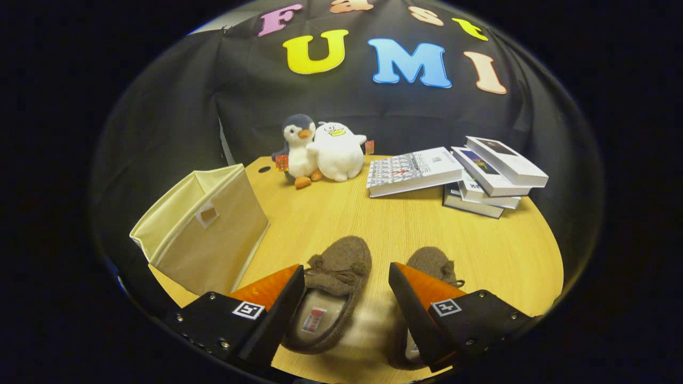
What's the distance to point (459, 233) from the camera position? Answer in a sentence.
From where the picture was taken, point (459, 233) is about 306 millimetres away.
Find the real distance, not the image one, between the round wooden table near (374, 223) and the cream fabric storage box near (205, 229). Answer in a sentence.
The direct distance between the round wooden table near (374, 223) and the cream fabric storage box near (205, 229) works out to 323 millimetres.
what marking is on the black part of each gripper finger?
Each one has a square black-and-white fiducial-style tag.
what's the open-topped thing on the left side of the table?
a cream fabric storage box
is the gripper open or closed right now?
open
